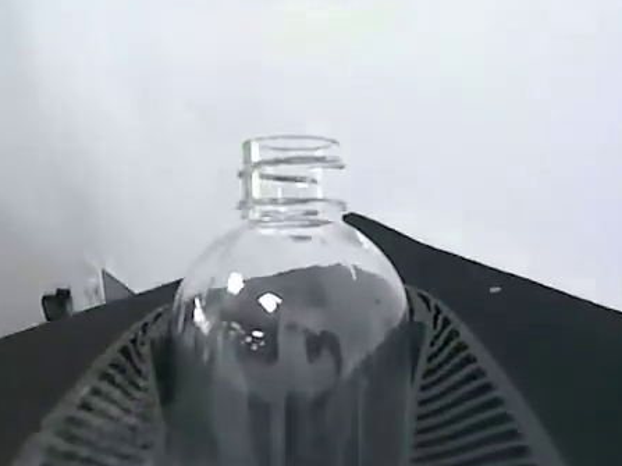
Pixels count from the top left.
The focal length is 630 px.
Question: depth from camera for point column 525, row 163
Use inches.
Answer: 20 in

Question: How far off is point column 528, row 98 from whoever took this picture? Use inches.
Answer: 19 in

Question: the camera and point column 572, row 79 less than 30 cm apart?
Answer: no

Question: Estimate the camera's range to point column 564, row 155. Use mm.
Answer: 483 mm

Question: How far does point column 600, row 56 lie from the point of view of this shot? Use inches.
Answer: 17 in

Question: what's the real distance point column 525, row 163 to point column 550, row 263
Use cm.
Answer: 9 cm

